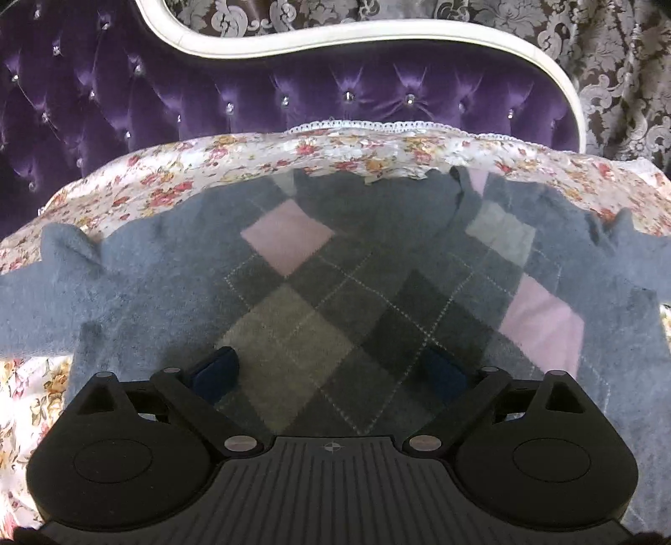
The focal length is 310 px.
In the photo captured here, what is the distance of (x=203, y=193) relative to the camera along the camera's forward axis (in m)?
0.25

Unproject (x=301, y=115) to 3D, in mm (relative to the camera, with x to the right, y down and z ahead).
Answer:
(-46, -242, 418)

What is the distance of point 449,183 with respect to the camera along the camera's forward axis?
0.26 metres

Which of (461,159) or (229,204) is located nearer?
(229,204)

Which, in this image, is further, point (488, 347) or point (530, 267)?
point (530, 267)

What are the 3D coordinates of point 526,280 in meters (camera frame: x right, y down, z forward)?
(0.122, 0.001, 0.168)

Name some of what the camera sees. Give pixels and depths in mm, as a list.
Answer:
- sweater (335,273): 178 mm
- purple sofa (209,92): 392 mm

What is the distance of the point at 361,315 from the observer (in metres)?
0.15

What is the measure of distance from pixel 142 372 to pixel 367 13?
1.724ft

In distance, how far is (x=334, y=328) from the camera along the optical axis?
150 millimetres

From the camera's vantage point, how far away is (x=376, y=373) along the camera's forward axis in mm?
131

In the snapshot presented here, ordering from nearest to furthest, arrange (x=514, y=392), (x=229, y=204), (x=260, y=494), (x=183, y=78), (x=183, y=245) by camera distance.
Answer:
(x=260, y=494) < (x=514, y=392) < (x=183, y=245) < (x=229, y=204) < (x=183, y=78)

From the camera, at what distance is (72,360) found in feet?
0.43

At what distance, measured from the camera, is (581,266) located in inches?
6.90

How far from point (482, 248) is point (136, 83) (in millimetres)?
530

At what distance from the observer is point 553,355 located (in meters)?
0.13

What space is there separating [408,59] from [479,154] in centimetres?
18.4

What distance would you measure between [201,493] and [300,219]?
193mm
